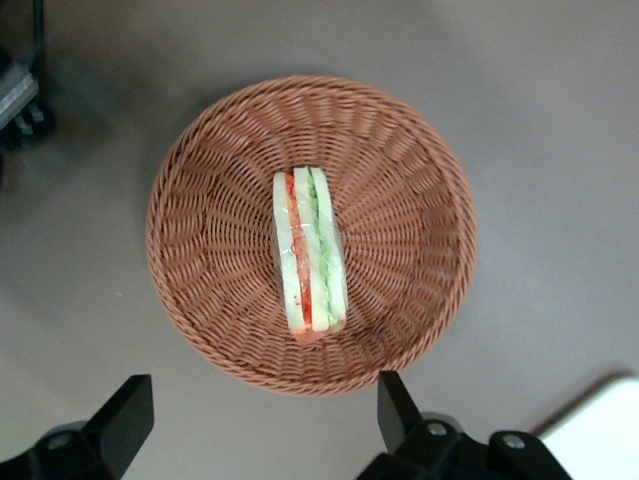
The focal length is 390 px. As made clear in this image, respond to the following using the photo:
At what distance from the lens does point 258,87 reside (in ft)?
1.011

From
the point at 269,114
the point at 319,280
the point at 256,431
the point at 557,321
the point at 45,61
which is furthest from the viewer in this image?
the point at 256,431

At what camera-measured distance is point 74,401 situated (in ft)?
1.469

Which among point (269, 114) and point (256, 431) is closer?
point (269, 114)

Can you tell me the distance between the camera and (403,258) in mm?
384

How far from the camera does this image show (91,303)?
41.5cm

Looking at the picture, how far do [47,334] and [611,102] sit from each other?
2.052 feet

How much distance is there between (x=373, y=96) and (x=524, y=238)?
0.220 metres

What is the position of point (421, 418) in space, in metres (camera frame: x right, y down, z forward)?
(0.030, 0.052, 0.116)

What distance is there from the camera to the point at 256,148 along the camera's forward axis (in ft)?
1.178

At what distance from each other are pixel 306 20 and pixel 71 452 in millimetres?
359

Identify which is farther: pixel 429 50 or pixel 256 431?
pixel 256 431

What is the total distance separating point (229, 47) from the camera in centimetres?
35.1

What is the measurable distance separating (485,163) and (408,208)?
89mm

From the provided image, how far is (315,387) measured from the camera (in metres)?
0.375

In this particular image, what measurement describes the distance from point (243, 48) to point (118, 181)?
177 mm

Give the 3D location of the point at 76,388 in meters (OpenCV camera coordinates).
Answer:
(-0.283, 0.165, 0.443)

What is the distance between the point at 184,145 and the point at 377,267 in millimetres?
209

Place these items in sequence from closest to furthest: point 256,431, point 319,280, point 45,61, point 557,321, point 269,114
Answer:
point 319,280, point 269,114, point 45,61, point 557,321, point 256,431

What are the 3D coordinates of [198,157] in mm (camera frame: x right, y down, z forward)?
(-108, -76, 337)

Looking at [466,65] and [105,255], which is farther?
[105,255]

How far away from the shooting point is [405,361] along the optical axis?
369 mm

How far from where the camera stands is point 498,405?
0.449m
